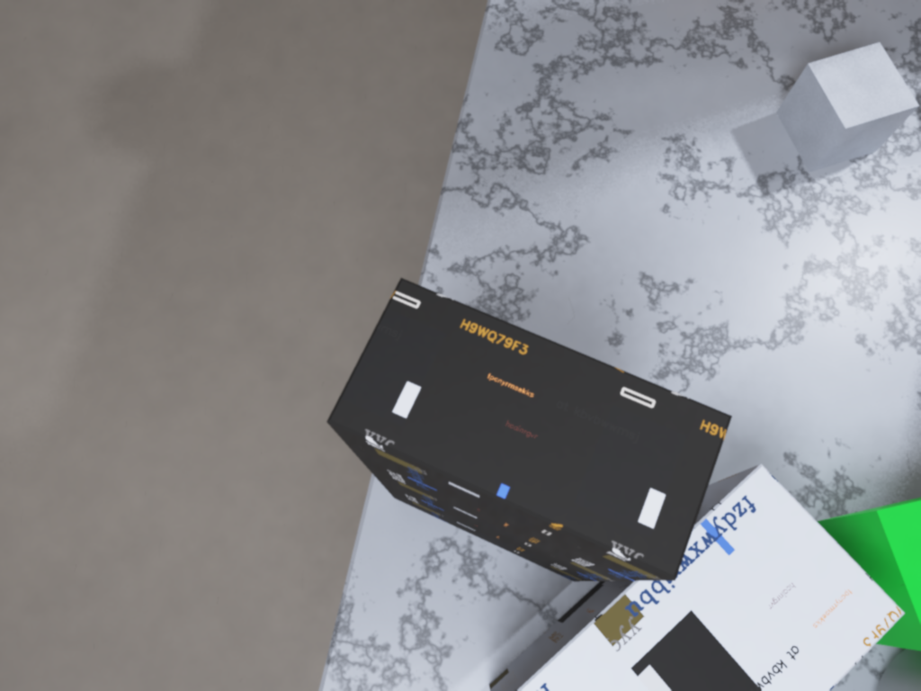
The extra depth of the cube at <845, 106> over the box at <528, 441> is 0.175 meters.
In this image, the depth of the spot at pixel <42, 319> is roughly 1.096 meters.
The spot at pixel <725, 676> is at a depth of 0.239 meters.
The spot at pixel <589, 388> appears at a camera distance of 0.172 meters.
The camera is separated from the spot at pixel <113, 28> by 1.261 meters.
Looking at the spot at pixel <317, 19> and the spot at pixel <125, 617>, the one further back is the spot at pixel <317, 19>.
The camera sees the spot at pixel <860, 415> at a depth of 0.337 meters.
